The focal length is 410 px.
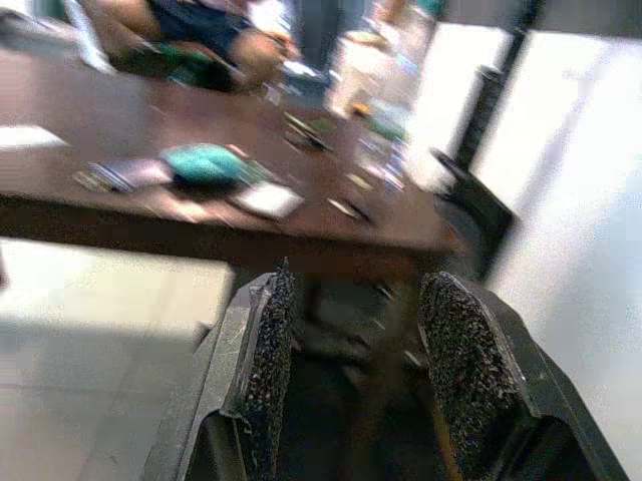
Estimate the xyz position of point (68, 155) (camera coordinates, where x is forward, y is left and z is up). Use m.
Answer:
(0.536, 0.337, 0.105)

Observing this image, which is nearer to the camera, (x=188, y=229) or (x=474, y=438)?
(x=474, y=438)

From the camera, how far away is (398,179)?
27.00 inches

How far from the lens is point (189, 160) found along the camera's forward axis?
1.713ft

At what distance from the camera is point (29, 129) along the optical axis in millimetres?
589

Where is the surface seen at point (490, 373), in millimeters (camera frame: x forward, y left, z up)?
(75, -31, -26)

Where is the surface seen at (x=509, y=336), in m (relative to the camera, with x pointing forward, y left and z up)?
(0.076, -0.035, -0.019)

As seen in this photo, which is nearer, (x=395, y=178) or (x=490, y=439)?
(x=490, y=439)

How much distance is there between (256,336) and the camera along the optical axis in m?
0.08

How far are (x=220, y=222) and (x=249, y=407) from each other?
40.8 cm

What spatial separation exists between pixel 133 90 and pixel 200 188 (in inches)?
22.08

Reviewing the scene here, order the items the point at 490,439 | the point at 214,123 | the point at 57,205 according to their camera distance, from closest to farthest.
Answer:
the point at 490,439, the point at 57,205, the point at 214,123

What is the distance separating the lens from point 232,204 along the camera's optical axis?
498 millimetres

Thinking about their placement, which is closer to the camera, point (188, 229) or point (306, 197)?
point (188, 229)

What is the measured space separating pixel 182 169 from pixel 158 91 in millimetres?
548

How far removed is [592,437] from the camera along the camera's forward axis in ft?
0.20

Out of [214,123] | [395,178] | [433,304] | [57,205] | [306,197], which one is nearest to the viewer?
[433,304]

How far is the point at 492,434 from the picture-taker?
7.3 cm

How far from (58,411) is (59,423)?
0.109 ft

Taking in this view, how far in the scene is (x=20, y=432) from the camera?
87.5 cm

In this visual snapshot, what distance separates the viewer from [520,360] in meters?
0.07

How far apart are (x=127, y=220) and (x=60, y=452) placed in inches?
27.65

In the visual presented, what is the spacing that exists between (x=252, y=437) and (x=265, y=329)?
0.02 m
